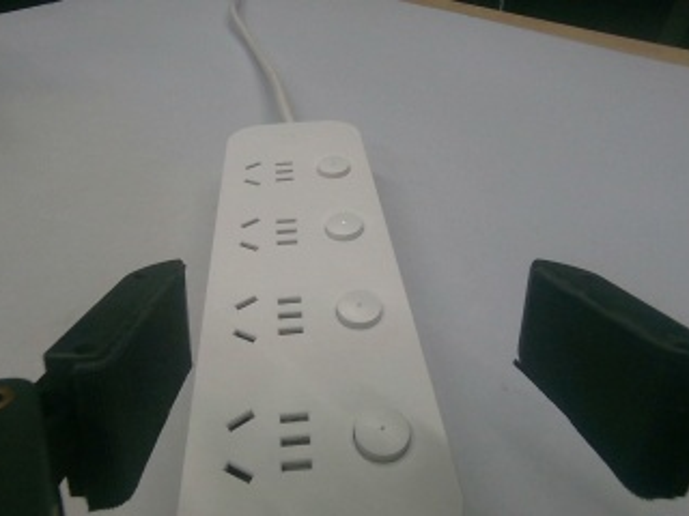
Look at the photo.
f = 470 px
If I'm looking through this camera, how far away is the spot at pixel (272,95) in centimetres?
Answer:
33.8 cm
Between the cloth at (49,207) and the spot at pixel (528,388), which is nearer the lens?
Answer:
The camera can't see the cloth from here.
